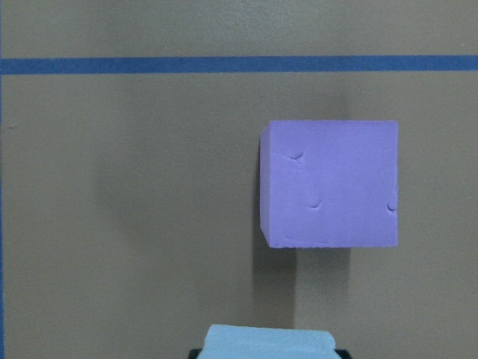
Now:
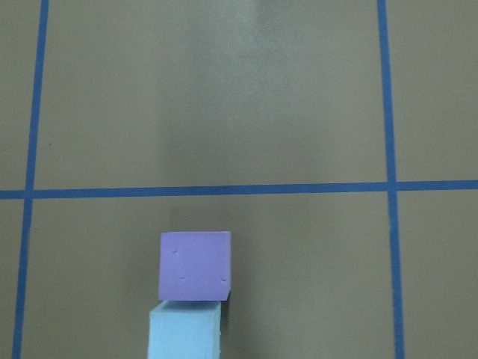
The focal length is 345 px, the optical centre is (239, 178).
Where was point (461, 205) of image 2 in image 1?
out of view
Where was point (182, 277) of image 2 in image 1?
[314, 204]
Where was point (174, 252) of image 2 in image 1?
[296, 157]
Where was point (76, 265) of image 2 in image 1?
[88, 190]
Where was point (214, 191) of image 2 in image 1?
[325, 66]
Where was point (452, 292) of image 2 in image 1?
out of view
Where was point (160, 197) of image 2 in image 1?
[232, 75]
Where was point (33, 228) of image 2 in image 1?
[6, 127]
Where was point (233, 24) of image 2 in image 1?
out of view
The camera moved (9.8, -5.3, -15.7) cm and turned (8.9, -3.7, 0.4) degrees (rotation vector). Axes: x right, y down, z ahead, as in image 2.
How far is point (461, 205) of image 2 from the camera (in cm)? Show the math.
Match in image 1: out of view, so can't triangulate
Estimated depth ≈ 37.1 cm
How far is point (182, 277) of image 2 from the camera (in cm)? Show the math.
Match in image 1: (314, 204)
Lens distortion: small
With the camera's turn undone = (314, 204) rotated by (-8.9, 3.7, -0.4) degrees = (340, 259)
Disparity in x = 340 − 182 = 158 px
Pixels from centre = 340 − 239 = 101 px
Depth = (focal length × move right − pixels from centre × move ahead) / disparity = (345 × 9.8 − 101 × (-15.7)) / 158 = (3381 − (-1585.7)) / 158 = 4966.7 / 158 = 31.4 cm
